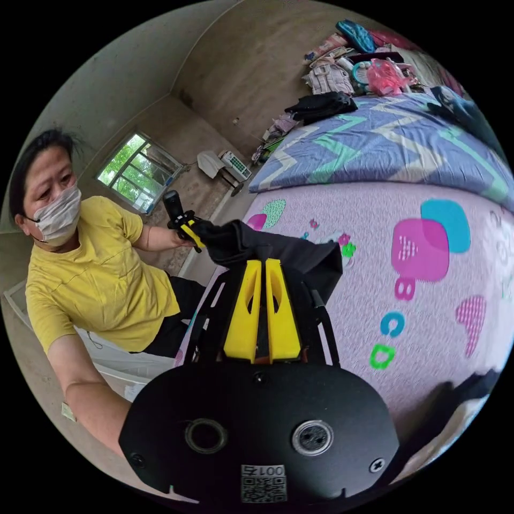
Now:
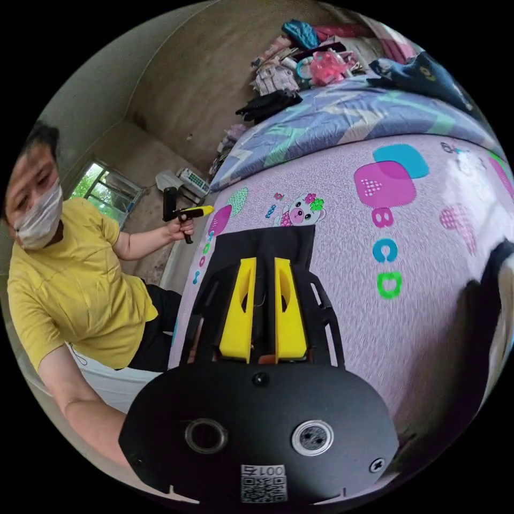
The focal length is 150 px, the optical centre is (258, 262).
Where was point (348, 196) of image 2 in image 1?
[381, 251]
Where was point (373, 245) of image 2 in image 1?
[384, 315]
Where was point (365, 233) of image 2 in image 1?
[383, 300]
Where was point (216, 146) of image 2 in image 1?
[262, 133]
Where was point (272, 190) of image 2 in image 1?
[309, 214]
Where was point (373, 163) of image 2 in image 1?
[418, 219]
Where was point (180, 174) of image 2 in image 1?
[222, 156]
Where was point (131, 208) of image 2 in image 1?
[170, 182]
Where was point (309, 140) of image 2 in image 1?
[358, 169]
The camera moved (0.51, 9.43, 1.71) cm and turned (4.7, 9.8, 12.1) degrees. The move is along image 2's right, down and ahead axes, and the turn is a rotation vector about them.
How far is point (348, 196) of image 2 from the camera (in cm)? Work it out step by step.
Match in image 1: (381, 251)
Lens distortion: too large to triangulate
Depth by eye ≈ 27.1 cm
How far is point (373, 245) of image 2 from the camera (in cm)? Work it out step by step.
Match in image 1: (384, 315)
Lens distortion: too large to triangulate
Depth by eye ≈ 21.1 cm
